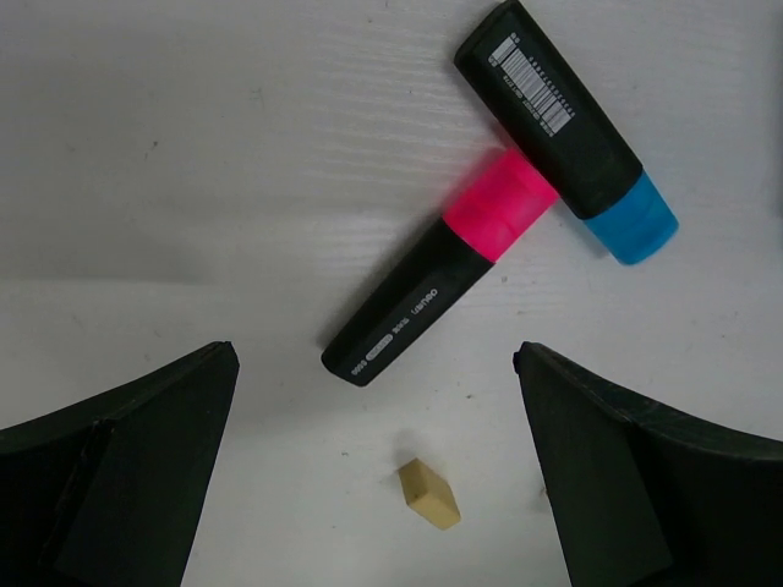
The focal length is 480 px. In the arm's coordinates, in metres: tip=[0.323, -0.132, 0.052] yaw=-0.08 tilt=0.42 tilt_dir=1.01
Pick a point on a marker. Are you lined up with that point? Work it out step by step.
Marker: pixel (491, 214)
Going straight down, the gripper lands at: (357, 289)
Error right in the picture ≈ 0.046 m
Error up in the picture ≈ 0.032 m
Picture right, in the arm's axes = (cos(yaw), sin(yaw)) = (cos(-0.08), sin(-0.08)) = (0.997, -0.080)
Picture up, in the arm's axes = (-sin(yaw), cos(yaw)) = (0.080, 0.997)
Move = error right × picture right + error up × picture up = 0.046 × (0.997, -0.080) + 0.032 × (0.080, 0.997) = (0.048, 0.028) m
Target = tip + move = (0.323, -0.132) + (0.048, 0.028) = (0.371, -0.104) m
Distance to move = √(0.048² + 0.028²) = 0.056 m
Lined up (within 0.02 m)? 0.056 ≥ 0.02, so no
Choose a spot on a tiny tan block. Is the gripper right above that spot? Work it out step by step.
Tiny tan block: pixel (428, 492)
Going straight down, the gripper lands at: (357, 289)
Error right in the picture ≈ 0.028 m
Error up in the picture ≈ -0.106 m
Picture right, in the arm's axes = (cos(yaw), sin(yaw)) = (cos(-0.08), sin(-0.08)) = (0.997, -0.080)
Picture up, in the arm's axes = (-sin(yaw), cos(yaw)) = (0.080, 0.997)
Move = error right × picture right + error up × picture up = 0.028 × (0.997, -0.080) + (-0.106) × (0.080, 0.997) = (0.019, -0.108) m
Target = tip + move = (0.323, -0.132) + (0.019, -0.108) = (0.342, -0.240) m
Distance to move = √(0.019² + (-0.108)²) = 0.110 m
Lined up (within 0.02 m)? 0.110 ≥ 0.02, so no
